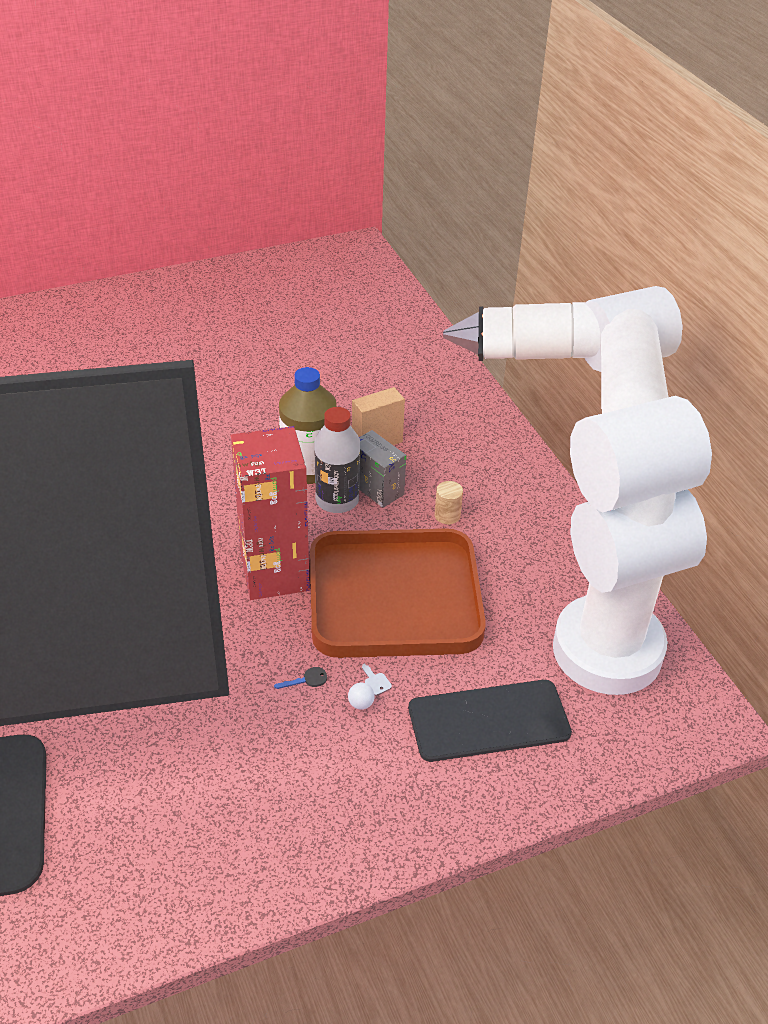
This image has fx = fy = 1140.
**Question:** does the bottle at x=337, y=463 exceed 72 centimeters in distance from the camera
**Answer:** yes

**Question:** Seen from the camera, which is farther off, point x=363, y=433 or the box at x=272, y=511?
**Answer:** point x=363, y=433

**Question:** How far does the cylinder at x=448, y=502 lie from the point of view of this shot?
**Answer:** about 136 centimeters

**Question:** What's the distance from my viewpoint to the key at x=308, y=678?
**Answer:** about 121 centimeters

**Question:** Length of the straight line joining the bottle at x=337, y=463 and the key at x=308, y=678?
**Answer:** about 27 centimeters

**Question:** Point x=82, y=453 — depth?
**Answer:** about 80 centimeters

